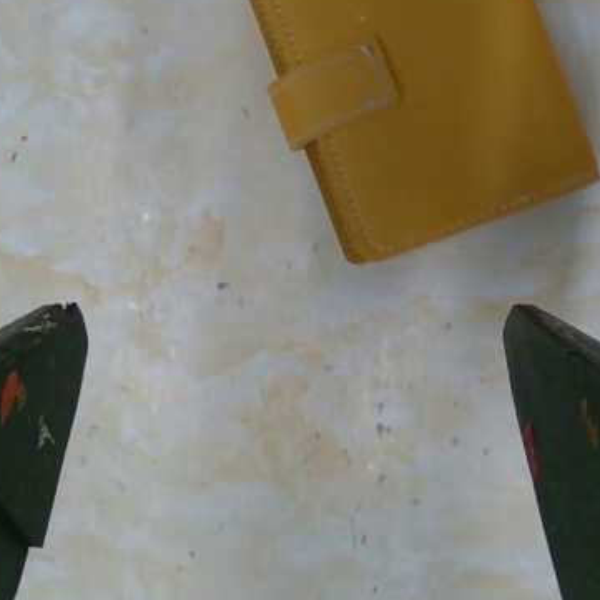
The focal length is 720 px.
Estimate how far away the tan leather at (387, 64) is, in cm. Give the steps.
True size ≈ 8.0 cm
Endpoints: (275, 107), (536, 8)
Size in the image = √((536 - 275)² + (107 - 8)²) = 279 px
Depth = focal length × true size / size in the image = 720 × 8.0 / 279 = 20.6 cm
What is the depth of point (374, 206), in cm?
21.2
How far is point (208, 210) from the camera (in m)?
0.253
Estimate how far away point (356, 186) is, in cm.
21.3
